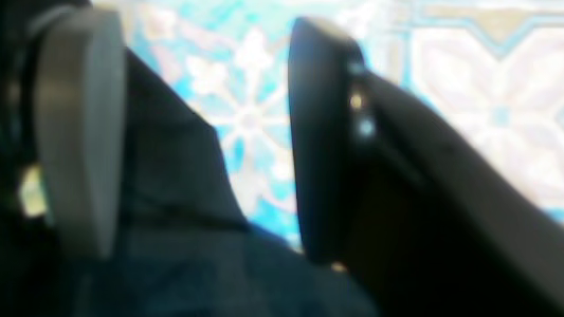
How far away from the viewer does the point at x=131, y=308 sit?
Options: 28.4 cm | 17.4 cm
17.4 cm
Any idea how far the point at x=212, y=303 is from the point at x=417, y=63?
Options: 23.7 cm | 11.1 cm
11.1 cm
distance from camera to the point at x=212, y=303?
Options: 17.9 cm | 35.2 cm | 4.6 cm | 9.1 cm
17.9 cm
Say whether the point at x=266, y=70 sits closer to the lens than the point at x=119, y=282 does.
Options: No | Yes
No
Between the point at x=148, y=272 and the point at x=417, y=63, what's closest to the camera?
Options: the point at x=148, y=272 | the point at x=417, y=63
the point at x=148, y=272
I need the actual distance from the point at x=266, y=70 to the point at x=119, y=282, not the on-screen one.
Options: 8.7 cm | 4.2 cm
8.7 cm
Between the point at x=328, y=6 and the point at x=131, y=308, what's the distance?
Options: 12.2 cm | 18.3 cm
12.2 cm
If I'm looking through this camera, how far away is the point at x=328, y=6?
Options: 10.3 cm | 86.7 cm | 21.0 cm | 42.7 cm
21.0 cm
